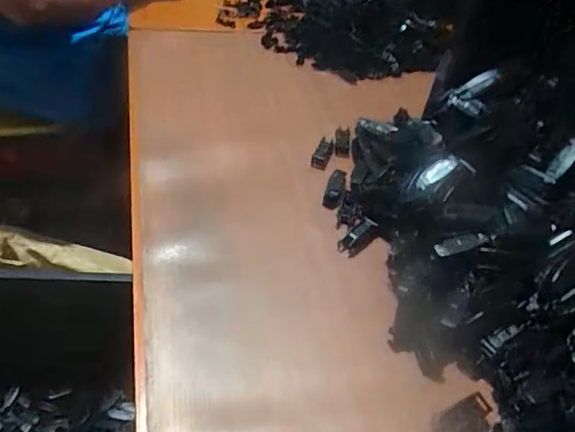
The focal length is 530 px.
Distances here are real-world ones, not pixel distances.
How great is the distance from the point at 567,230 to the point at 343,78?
1.539 feet

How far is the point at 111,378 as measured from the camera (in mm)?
950

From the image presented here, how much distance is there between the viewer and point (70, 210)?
1.047 m

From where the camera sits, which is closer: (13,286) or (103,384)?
(13,286)

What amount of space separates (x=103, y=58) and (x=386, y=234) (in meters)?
0.562

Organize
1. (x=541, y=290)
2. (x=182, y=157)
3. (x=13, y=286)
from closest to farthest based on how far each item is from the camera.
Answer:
1. (x=541, y=290)
2. (x=182, y=157)
3. (x=13, y=286)

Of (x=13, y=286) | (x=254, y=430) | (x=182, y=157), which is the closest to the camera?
(x=254, y=430)

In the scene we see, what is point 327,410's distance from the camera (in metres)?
0.398

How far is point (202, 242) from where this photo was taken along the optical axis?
508 mm

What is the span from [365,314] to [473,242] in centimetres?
11.4

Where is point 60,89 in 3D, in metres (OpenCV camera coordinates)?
(-0.380, -0.212, 0.888)

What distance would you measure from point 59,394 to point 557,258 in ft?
2.796

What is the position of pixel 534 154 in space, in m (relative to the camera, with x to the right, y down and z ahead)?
(0.240, -0.059, 0.515)

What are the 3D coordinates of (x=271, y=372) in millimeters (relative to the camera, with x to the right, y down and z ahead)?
(-12, 121, 413)

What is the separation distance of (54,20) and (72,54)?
73 mm

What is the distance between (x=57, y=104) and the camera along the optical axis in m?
0.915

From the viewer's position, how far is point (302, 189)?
1.903ft

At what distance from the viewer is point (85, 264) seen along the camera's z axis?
3.205 ft

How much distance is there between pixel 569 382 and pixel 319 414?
18.4 cm

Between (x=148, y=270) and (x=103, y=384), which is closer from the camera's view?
(x=148, y=270)

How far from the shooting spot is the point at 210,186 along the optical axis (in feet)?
1.868

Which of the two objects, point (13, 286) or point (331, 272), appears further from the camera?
point (13, 286)

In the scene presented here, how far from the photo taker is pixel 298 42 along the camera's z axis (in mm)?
904
